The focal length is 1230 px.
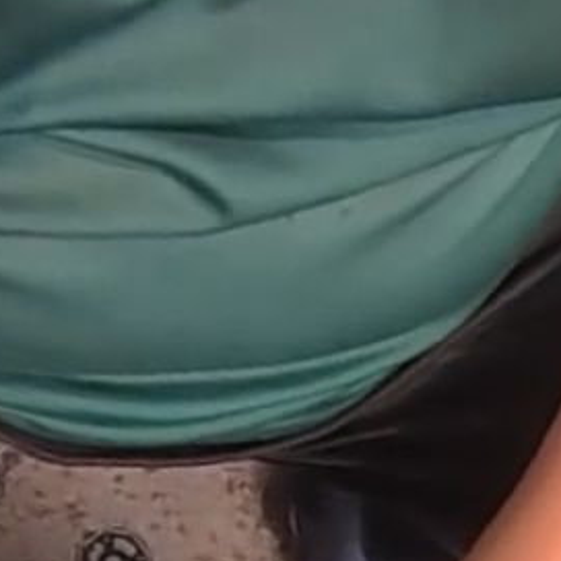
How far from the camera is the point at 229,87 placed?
0.33 meters

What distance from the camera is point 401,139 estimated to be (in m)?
0.36

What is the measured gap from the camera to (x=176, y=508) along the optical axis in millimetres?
829

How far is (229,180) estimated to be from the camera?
350mm

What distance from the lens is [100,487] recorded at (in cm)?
82.9

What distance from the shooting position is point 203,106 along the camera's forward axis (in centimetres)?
33.3

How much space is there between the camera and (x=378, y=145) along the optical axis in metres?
0.36

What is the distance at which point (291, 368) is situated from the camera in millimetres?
422

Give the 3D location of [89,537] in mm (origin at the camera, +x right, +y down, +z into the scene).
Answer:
(-128, 173, 816)

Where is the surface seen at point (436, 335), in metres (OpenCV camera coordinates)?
(0.055, 0.020, 0.448)

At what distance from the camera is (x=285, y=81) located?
0.33m

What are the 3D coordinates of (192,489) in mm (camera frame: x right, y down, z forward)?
(-60, 143, 835)
